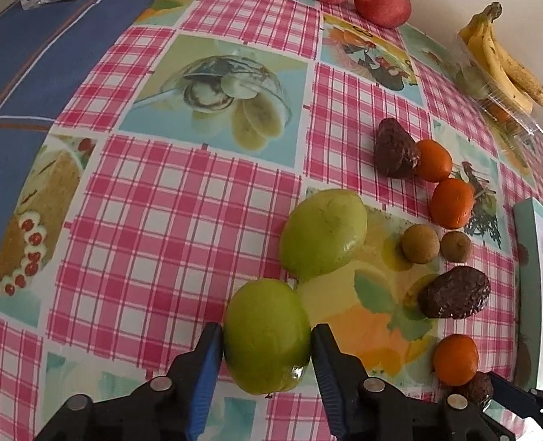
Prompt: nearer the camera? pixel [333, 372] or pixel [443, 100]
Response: Pixel [333, 372] is closest.

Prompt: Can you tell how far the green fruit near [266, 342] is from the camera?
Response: It's 97 millimeters away.

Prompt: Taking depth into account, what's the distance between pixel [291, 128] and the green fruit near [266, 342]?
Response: 138 millimeters

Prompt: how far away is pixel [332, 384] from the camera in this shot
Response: That's 76 millimeters.

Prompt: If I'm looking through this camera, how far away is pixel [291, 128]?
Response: The camera is 185 millimeters from pixel [291, 128].

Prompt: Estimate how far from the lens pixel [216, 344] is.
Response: Depth: 97 millimeters.

